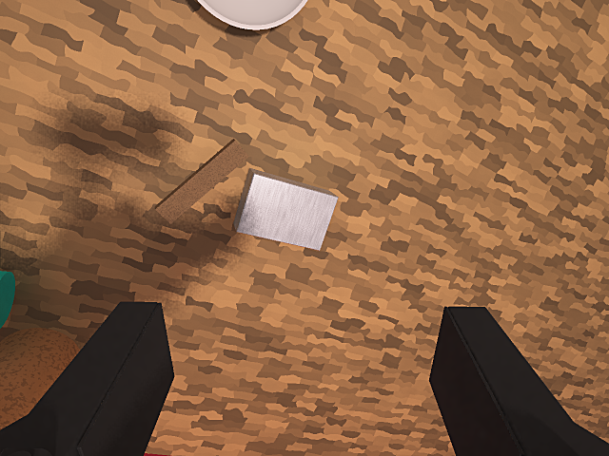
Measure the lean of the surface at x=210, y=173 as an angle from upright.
around 90°
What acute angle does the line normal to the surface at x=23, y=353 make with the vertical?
around 90°
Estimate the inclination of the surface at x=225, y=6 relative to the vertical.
around 45°
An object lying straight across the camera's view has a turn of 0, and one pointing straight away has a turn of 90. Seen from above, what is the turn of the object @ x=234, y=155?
around 38°
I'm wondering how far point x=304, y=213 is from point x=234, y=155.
around 8.7 centimetres
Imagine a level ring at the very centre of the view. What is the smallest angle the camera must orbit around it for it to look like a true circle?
around 24°
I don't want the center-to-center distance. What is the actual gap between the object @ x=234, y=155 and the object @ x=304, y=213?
around 1.2 centimetres
